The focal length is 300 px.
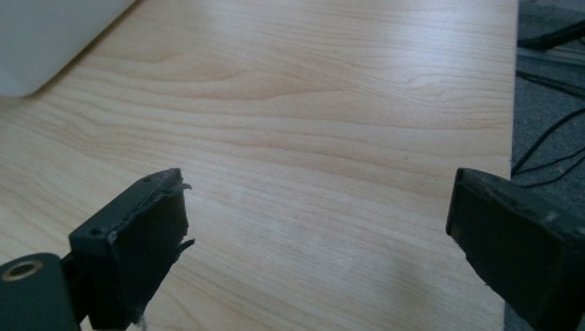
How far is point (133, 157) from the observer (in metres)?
0.155

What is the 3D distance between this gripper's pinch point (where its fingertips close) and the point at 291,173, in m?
0.033

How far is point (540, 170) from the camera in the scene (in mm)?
800

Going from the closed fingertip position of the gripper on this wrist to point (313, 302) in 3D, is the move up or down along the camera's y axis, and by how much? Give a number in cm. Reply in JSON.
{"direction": "down", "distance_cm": 4.6}

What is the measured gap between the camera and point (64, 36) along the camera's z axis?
184 mm

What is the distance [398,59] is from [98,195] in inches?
7.02

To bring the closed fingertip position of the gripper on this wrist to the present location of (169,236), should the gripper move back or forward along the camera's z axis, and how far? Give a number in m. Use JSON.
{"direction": "back", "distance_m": 0.034}

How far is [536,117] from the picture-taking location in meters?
0.883

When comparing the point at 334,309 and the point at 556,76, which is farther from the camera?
the point at 556,76

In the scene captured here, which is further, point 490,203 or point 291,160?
point 291,160

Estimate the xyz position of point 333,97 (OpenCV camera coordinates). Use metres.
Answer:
(0.023, -0.038, 0.167)

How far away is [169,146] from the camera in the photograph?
0.157 metres

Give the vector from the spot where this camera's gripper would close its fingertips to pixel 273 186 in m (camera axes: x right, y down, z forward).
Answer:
(-0.017, 0.004, 0.028)

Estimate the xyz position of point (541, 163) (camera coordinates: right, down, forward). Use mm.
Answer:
(679, -5, 810)

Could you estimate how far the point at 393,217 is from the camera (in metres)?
0.129

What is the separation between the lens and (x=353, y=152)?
147 millimetres

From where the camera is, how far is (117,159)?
0.509ft

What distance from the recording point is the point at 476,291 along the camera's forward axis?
0.111 metres

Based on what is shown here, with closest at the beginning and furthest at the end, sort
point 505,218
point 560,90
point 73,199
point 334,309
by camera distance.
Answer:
point 505,218 < point 334,309 < point 73,199 < point 560,90

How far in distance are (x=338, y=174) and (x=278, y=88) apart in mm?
65

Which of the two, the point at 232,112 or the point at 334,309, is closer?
the point at 334,309

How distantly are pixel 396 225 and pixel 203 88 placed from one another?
0.130m

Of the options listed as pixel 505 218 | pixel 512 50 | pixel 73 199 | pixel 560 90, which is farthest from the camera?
pixel 560 90

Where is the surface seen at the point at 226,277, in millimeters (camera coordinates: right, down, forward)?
(-26, 45, 121)

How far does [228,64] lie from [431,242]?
0.492 ft

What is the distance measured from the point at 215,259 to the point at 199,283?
0.035 ft

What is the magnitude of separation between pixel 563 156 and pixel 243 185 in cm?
102.0
